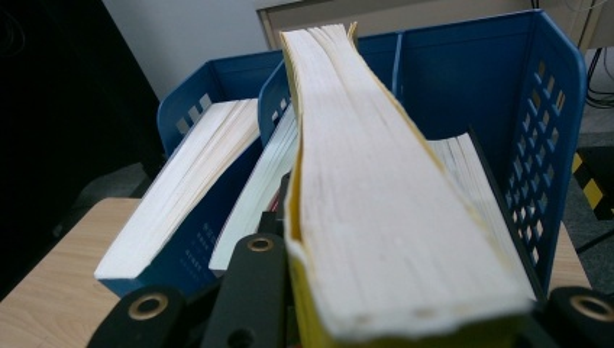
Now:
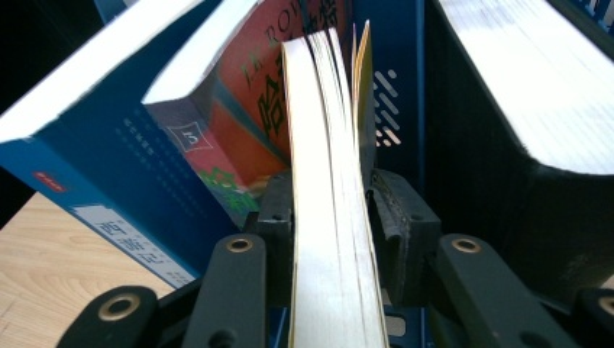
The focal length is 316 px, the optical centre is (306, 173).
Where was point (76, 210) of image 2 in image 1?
hidden
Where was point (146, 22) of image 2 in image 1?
[200, 166]
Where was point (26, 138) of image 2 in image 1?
[131, 279]
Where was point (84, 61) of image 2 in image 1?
[158, 202]
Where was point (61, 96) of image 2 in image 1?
[148, 240]
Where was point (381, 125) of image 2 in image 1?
hidden
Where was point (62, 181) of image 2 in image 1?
hidden
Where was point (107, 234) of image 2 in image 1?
hidden
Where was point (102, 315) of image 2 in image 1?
on the gripper
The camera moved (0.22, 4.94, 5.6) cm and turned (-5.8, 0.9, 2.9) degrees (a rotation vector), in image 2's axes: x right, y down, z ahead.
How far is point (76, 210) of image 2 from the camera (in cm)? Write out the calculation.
Same point in image 1: hidden, so can't triangulate
Depth ≈ 12.4 cm
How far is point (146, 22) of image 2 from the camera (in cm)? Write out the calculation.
Same point in image 1: (200, 166)
Lens distortion: small
With the camera's turn undone = (200, 166) rotated by (5.8, -0.9, -2.9) degrees = (193, 139)
Parallax in y = 139 − 22 = 117 px
Pixels from centre = 139 − 173 = -34 px
Depth = (focal length × move down − pixels from centre × move ahead) ÷ parallax = (316 × 4.94 − (-34) × 5.6) ÷ 117 = (1561.04 − (-190.4)) ÷ 117 = 1751.44 ÷ 117 = 15.0 cm
